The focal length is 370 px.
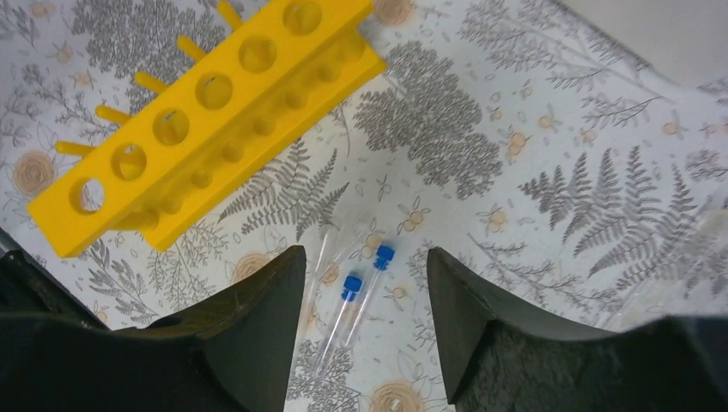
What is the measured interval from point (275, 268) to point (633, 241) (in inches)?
10.59

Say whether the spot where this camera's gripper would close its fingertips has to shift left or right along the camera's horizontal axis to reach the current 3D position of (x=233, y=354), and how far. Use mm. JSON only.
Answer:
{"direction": "left", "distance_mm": 25}

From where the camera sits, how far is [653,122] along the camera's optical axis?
10.58 inches

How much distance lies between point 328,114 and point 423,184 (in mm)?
92

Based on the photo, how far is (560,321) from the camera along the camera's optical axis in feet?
0.26

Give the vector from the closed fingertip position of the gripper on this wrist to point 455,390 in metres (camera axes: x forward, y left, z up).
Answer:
(-0.045, -0.026, -0.033)

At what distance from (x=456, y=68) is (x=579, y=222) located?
148 millimetres

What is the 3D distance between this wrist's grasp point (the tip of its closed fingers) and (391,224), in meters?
0.14

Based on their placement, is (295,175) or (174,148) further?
(295,175)

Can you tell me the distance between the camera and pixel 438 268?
0.13 metres

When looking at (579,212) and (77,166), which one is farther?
(579,212)

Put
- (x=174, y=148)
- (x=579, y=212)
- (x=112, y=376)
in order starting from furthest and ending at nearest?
1. (x=579, y=212)
2. (x=174, y=148)
3. (x=112, y=376)

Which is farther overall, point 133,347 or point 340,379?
point 340,379

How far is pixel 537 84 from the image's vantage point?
27.7cm

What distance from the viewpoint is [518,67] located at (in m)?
0.28

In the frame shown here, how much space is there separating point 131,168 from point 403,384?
0.778ft

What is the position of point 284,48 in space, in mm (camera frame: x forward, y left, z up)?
(201, 45, 88)

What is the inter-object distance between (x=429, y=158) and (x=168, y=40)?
0.24 m

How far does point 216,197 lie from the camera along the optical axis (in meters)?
0.29

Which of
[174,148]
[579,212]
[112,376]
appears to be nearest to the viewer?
[112,376]

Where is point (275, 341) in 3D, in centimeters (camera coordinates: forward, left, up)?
(10.3, 2.6, -3.7)

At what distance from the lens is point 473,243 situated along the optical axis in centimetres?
27.9

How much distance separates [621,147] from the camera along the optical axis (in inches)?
10.65

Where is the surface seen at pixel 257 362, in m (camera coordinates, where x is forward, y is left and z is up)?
(0.087, 0.026, -0.036)

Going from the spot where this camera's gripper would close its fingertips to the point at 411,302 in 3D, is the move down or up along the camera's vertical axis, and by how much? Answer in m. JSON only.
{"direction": "down", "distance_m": 0.052}

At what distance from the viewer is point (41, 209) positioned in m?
0.21

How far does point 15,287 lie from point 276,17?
31.2 centimetres
